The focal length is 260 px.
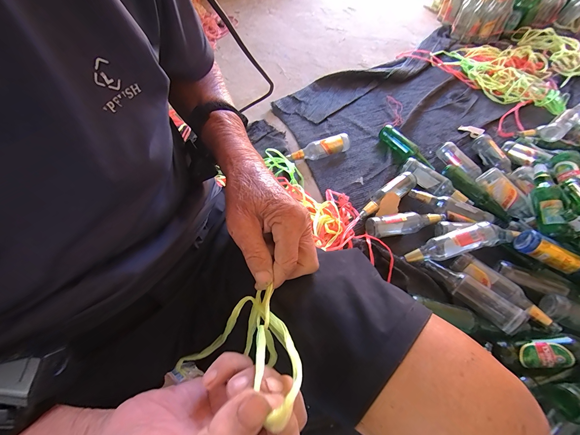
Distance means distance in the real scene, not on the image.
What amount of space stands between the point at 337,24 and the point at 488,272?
68.67 inches

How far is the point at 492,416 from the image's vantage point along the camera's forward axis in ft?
0.582

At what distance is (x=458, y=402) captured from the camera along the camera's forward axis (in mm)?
182

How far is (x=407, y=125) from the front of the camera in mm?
1159

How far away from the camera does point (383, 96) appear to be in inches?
49.36

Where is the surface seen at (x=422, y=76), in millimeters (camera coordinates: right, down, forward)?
(704, -751, 1362)

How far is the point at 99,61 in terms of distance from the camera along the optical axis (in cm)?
18.0

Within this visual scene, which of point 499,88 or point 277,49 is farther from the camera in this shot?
point 277,49

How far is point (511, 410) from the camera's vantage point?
180mm

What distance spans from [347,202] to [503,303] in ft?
1.621

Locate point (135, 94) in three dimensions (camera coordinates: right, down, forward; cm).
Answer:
(-12.7, -10.1, 20.9)

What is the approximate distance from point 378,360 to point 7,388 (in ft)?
0.867

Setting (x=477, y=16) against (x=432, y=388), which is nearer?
(x=432, y=388)

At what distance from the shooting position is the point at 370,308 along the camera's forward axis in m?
0.236

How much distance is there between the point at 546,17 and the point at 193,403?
8.370 feet

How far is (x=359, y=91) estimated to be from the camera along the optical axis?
1.272 metres

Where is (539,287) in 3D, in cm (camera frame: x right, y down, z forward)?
(69.5, 19.3, 71.1)

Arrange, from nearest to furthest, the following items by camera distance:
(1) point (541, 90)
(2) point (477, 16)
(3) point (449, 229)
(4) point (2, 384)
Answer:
(4) point (2, 384)
(3) point (449, 229)
(1) point (541, 90)
(2) point (477, 16)

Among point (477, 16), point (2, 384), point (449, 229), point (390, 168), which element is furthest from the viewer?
point (477, 16)

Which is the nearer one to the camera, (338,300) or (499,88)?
(338,300)

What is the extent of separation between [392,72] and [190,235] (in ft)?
4.609

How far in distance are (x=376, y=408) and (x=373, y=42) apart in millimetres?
1865

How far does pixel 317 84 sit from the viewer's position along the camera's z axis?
4.248 feet
